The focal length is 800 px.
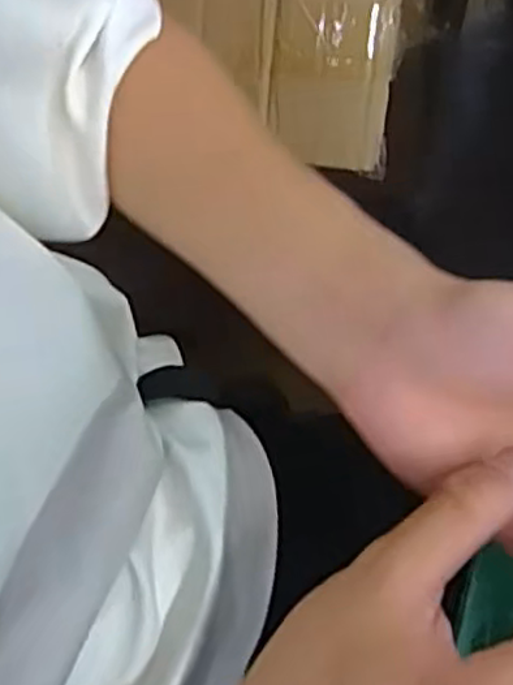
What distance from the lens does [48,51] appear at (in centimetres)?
32.0

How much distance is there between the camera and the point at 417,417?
278 millimetres

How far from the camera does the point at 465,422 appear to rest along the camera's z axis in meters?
0.277

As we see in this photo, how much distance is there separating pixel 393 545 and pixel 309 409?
31.1cm

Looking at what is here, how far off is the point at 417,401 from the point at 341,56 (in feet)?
0.876

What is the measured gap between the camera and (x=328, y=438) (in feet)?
1.856

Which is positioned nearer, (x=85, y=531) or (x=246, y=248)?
(x=246, y=248)

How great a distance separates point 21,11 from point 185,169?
86 mm

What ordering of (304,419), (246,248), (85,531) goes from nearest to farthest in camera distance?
(246,248)
(85,531)
(304,419)

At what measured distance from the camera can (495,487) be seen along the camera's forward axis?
10.32 inches

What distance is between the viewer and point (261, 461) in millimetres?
516

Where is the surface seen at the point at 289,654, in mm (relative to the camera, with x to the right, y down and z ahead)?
(12, 92, 267)

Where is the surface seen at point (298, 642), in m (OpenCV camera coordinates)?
(0.015, 0.089, 0.267)

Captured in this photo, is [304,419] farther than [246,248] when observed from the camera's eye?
Yes

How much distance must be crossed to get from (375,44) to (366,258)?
8.80 inches

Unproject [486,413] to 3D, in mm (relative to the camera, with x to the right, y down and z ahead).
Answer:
(79, 23, 275)

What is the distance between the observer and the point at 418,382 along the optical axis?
273 mm

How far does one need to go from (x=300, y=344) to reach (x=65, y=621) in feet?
0.686

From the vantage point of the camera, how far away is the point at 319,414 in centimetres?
57.3

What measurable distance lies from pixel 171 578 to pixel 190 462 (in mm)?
60

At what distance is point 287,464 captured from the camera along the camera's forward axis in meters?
0.567

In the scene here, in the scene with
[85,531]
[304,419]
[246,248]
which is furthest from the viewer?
[304,419]
